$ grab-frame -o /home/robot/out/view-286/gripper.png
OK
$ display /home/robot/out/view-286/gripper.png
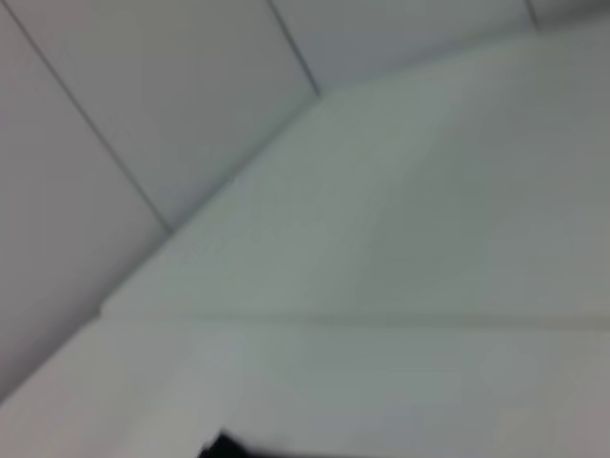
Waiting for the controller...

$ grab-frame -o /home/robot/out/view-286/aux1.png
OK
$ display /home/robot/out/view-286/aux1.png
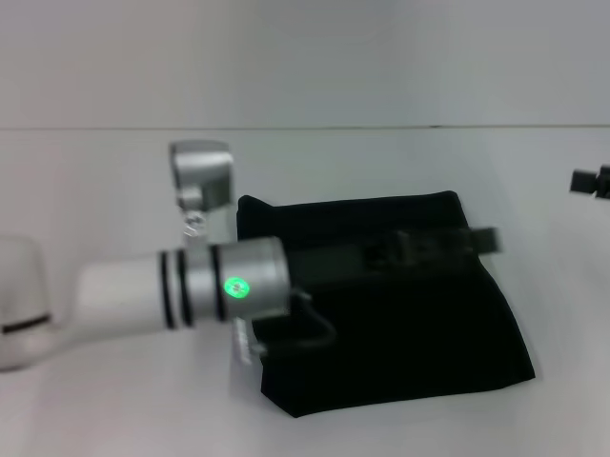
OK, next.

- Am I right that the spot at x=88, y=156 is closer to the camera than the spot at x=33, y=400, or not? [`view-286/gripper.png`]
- No.
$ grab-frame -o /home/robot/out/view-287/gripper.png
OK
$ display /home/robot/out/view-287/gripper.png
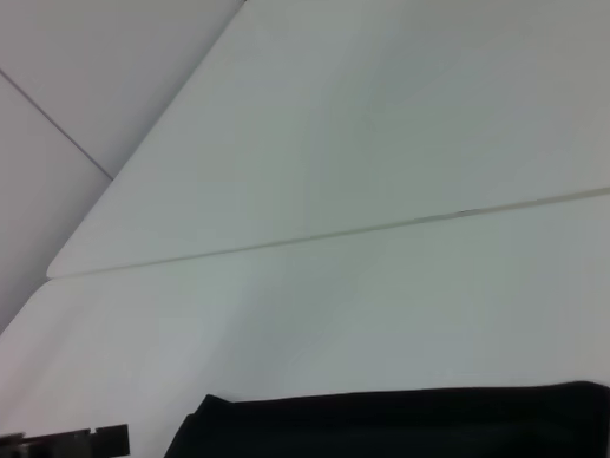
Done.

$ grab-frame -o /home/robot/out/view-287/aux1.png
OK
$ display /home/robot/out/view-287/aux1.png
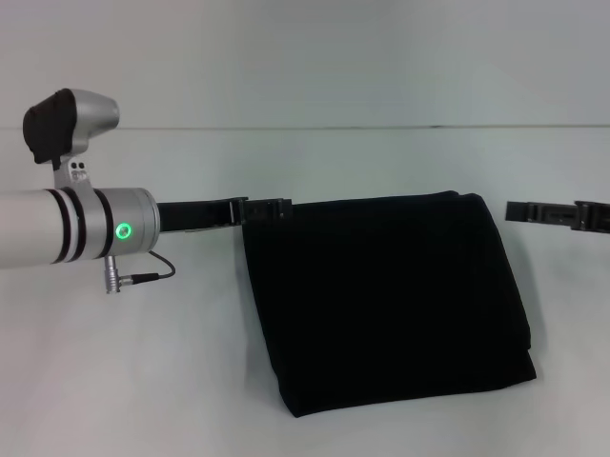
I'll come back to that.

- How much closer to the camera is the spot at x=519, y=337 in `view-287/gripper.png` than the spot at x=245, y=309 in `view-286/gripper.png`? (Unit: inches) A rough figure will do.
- 15 inches.
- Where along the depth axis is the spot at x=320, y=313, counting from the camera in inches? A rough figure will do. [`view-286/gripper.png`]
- Around 26 inches.
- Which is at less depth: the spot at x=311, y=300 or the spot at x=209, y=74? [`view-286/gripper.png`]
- The spot at x=311, y=300.
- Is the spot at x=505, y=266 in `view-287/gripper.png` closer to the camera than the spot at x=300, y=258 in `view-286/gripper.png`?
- Yes.
